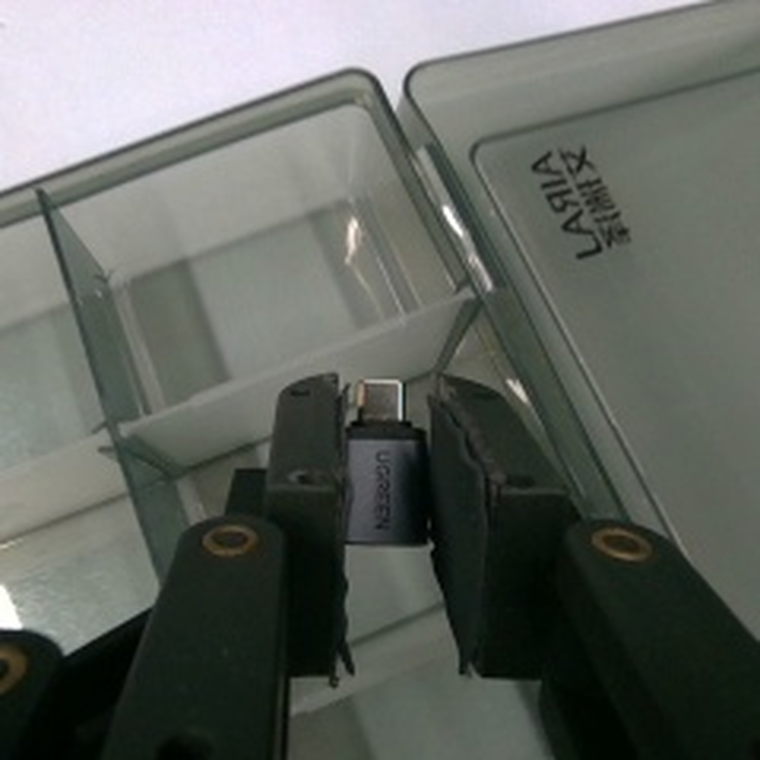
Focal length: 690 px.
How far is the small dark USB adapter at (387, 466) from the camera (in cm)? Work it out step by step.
Real size ≈ 2.2 cm
Edges: (387, 381), (387, 543)
Apparent size = 543 − 381 = 162 px
Depth = focal length × real size ÷ apparent size = 690 × 2.2 ÷ 162 = 9.4 cm
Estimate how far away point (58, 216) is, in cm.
12.5
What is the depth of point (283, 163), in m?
0.140
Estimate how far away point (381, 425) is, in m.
0.094
